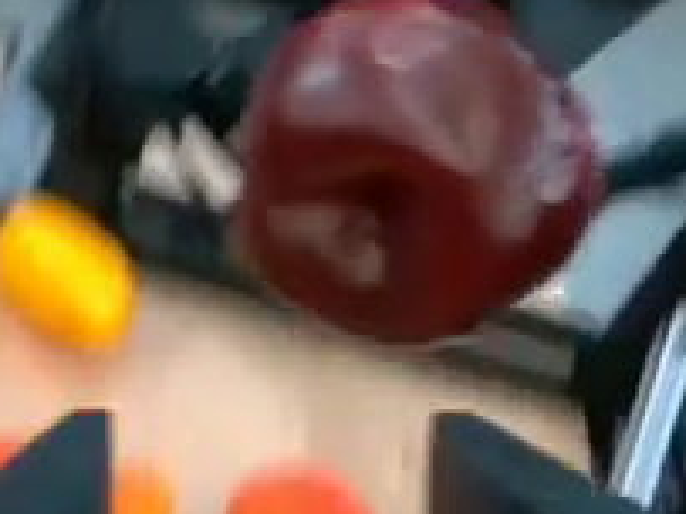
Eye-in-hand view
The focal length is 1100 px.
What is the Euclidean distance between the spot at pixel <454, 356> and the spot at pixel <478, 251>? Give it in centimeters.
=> approximately 52.3cm
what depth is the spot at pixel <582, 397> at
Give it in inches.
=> approximately 29.6in
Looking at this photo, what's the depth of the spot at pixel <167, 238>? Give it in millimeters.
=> approximately 696mm
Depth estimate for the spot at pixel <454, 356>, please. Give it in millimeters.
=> approximately 739mm
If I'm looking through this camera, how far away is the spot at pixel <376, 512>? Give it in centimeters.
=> approximately 63.0cm
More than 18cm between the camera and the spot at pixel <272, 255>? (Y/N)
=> Y
